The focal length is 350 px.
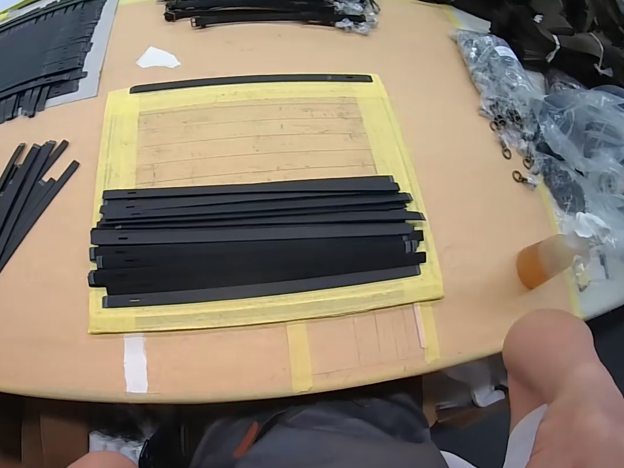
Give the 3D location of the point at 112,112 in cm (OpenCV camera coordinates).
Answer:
(-30.1, -19.5, 45.9)

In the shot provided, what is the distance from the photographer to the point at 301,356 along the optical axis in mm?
400

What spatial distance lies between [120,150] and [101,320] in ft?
0.809

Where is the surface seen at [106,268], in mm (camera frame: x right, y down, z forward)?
(-245, 42, 370)

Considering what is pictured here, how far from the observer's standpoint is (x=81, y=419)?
0.640 meters

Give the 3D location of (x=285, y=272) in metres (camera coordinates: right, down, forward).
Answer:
(-0.031, 0.045, 0.414)

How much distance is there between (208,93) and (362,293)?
0.375 metres

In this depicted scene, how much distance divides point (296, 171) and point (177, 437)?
534 millimetres

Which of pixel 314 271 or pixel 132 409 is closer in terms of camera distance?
pixel 314 271

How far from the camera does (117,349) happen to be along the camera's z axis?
1.174 ft

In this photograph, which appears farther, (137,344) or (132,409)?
(132,409)

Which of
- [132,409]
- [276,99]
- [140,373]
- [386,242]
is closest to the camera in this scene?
[140,373]

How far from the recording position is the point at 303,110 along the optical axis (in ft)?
1.725

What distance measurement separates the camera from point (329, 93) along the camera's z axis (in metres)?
0.549

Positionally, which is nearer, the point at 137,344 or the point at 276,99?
the point at 137,344

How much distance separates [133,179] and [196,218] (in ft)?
0.382

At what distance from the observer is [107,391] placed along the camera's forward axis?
13.29 inches

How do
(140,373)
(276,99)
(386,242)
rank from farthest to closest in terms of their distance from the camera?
(276,99) > (386,242) > (140,373)

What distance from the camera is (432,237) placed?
48.9 centimetres

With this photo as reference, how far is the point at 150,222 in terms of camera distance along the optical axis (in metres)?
0.400

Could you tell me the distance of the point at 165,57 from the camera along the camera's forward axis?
20.56 inches

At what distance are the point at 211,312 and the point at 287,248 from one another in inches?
4.62

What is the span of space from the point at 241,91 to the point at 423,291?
402 mm
